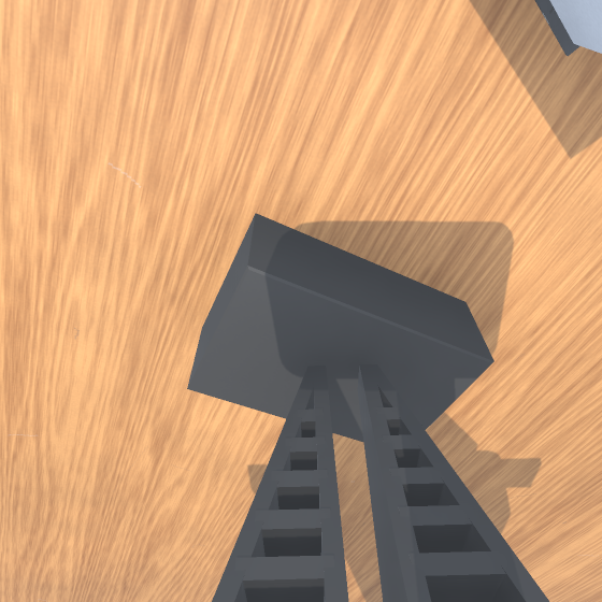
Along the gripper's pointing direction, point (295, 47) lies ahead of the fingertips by 0.031 metres.
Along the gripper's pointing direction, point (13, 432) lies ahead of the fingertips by 0.032 metres.
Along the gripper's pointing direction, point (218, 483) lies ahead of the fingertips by 0.032 metres.
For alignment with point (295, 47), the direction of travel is left.
